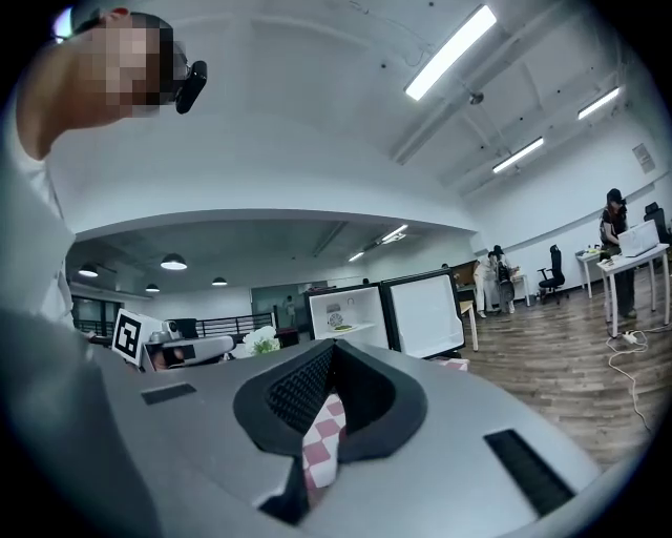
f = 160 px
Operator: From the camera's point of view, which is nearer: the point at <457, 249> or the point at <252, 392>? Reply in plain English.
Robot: Of the point at <457, 249> and the point at <252, 392>, nearest the camera position is the point at <252, 392>.
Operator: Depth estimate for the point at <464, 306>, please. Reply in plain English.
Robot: The point at <464, 306> is at a depth of 1.81 m.
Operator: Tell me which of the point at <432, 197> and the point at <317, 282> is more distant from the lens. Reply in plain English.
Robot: Depth comparison of the point at <432, 197> and the point at <317, 282>: the farther is the point at <317, 282>.
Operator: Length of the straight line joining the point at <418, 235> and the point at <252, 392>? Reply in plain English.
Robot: The point at <418, 235> and the point at <252, 392> are 5.87 m apart.
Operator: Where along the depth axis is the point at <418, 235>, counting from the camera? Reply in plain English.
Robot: In this image, the depth of the point at <418, 235> is roughly 5.07 m.
